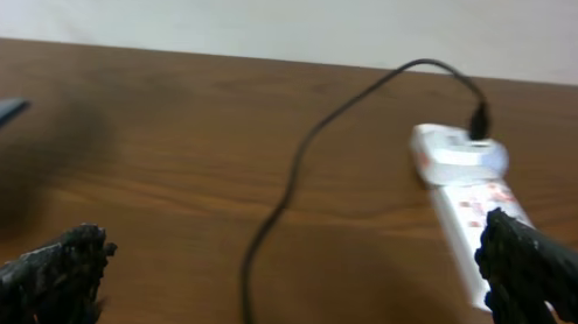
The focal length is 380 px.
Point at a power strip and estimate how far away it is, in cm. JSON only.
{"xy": [462, 164], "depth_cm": 33.5}
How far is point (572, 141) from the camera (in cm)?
44.6
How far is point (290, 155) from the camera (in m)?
0.401
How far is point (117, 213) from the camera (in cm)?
32.0
